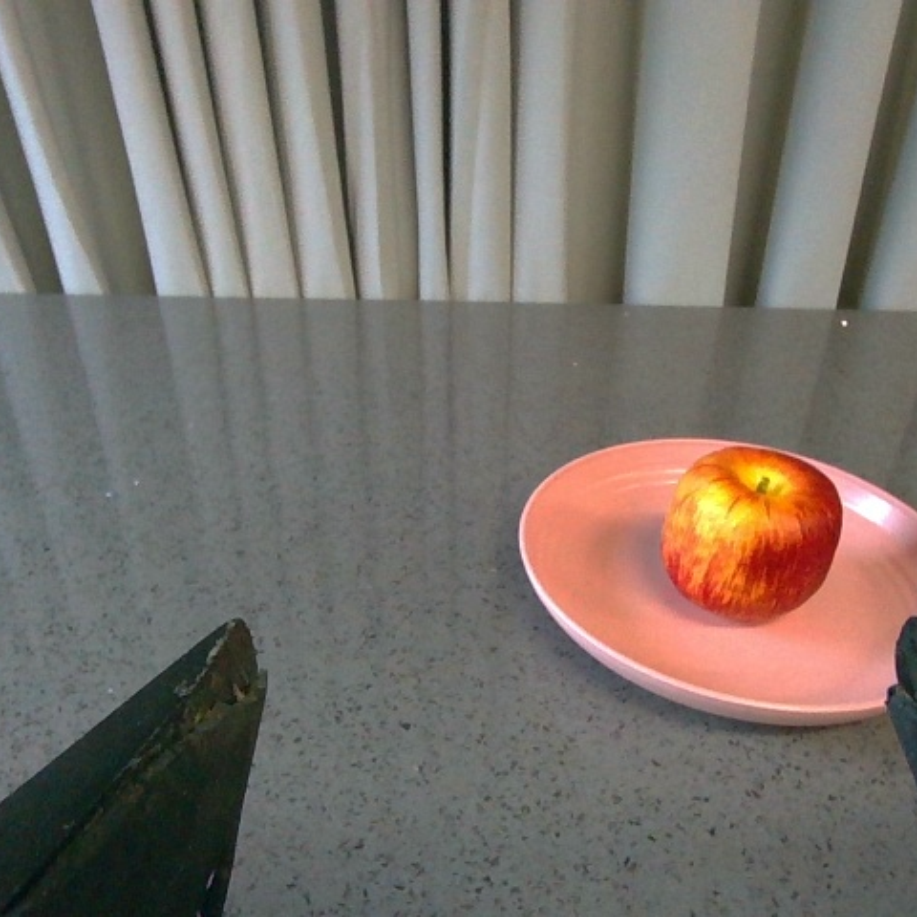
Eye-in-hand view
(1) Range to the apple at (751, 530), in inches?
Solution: approx. 11.5 inches
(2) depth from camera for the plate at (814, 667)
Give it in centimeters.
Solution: approx. 30.5 centimeters
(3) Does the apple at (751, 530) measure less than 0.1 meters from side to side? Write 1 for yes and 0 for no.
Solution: 1
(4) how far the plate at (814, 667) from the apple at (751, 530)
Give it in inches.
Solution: approx. 2.6 inches
